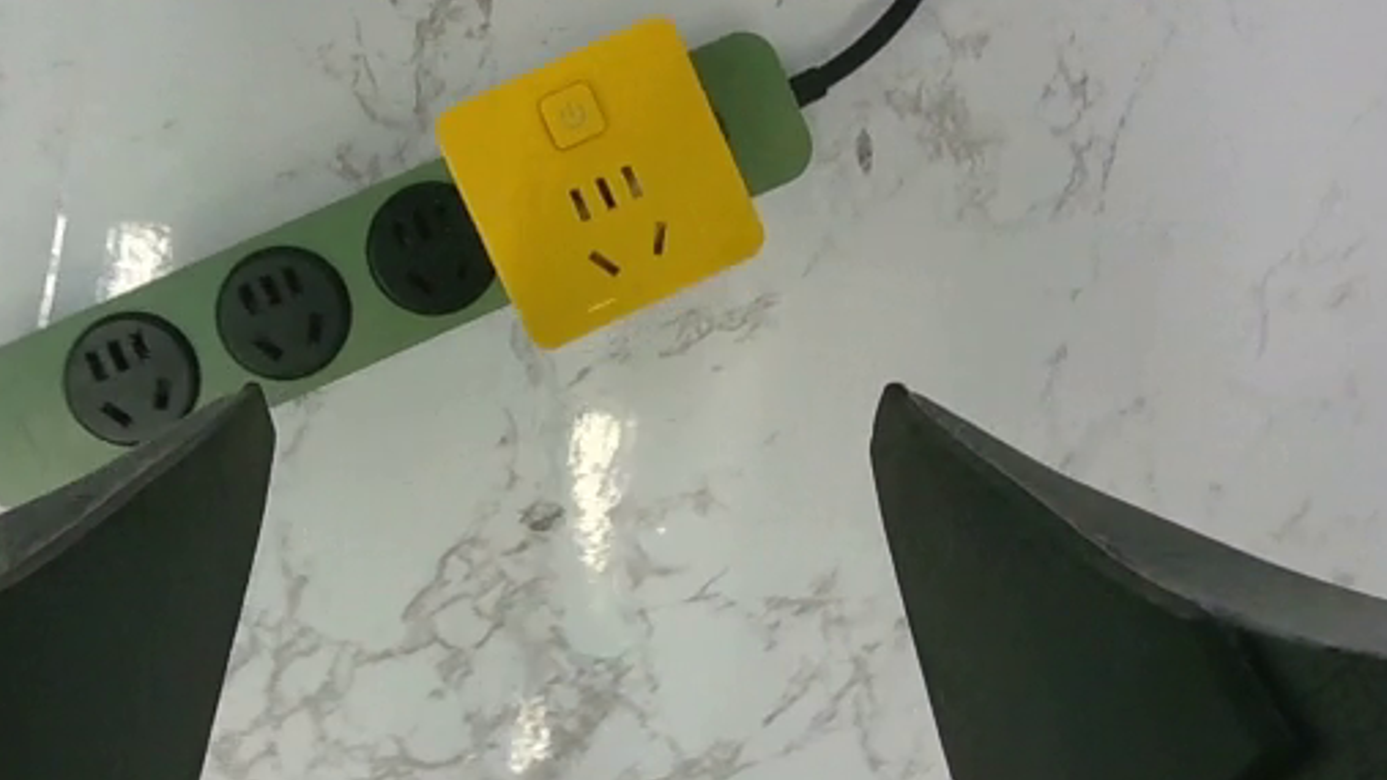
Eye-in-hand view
When a scanner sweeps this picture from top to bottom, does it reach the green power strip later than the yellow plug? Return JSON.
Answer:
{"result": "yes"}
Dragging the green power strip to the right in the image: away from the centre or toward the centre? Return JSON.
Answer:
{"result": "toward the centre"}
With a horizontal ruler's zero at the left edge of the photo, which has the smaller reading, the green power strip or the yellow plug? Return JSON.
Answer:
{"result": "the green power strip"}
